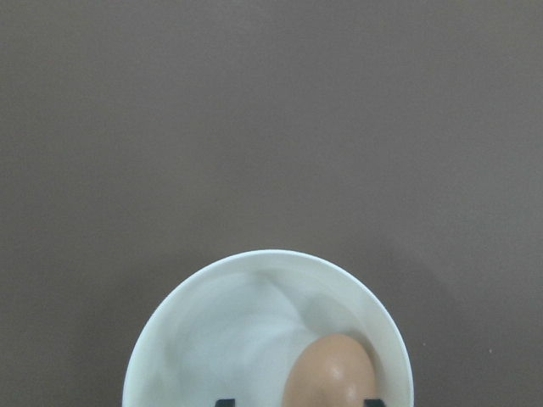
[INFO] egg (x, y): 330,373
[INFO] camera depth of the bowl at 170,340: 18.4cm
